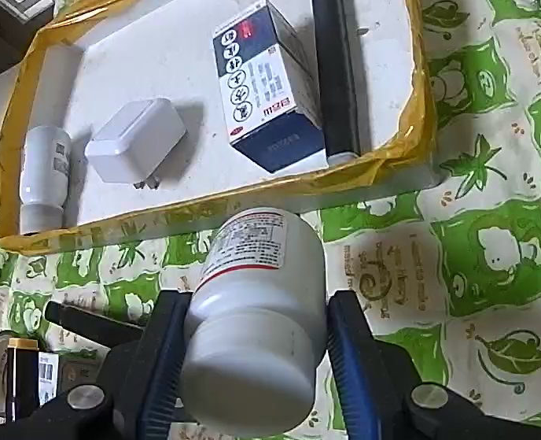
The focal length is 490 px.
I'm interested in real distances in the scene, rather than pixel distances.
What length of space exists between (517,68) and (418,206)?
0.072 meters

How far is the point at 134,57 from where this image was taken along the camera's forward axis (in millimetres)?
330

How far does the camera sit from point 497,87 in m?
0.178

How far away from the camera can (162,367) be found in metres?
0.091

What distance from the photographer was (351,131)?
0.201 meters

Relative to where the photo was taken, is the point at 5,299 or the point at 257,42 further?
the point at 5,299

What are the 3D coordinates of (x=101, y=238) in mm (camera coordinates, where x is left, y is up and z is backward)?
(94, -11, -257)

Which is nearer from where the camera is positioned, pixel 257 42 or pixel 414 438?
pixel 414 438

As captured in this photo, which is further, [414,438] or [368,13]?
[368,13]

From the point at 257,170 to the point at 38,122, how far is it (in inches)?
8.42

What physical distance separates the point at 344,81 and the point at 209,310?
14.1cm

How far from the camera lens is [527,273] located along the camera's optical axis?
15.3 centimetres

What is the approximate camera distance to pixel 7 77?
199.1cm

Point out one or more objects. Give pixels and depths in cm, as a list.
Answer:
- blue-and-white box (268, 89): 20.0 cm
- white charger (138, 152): 24.2 cm
- red-edged label (252, 243): 12.2 cm
- black pen (331, 57): 21.7 cm
- white bottle (44, 168): 29.7 cm

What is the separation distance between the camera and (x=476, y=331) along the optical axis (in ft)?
0.505

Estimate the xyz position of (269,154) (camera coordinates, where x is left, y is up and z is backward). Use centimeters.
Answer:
(0.0, 2.9, -21.3)

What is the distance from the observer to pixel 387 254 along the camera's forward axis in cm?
18.0

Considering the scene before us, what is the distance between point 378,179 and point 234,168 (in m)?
0.093
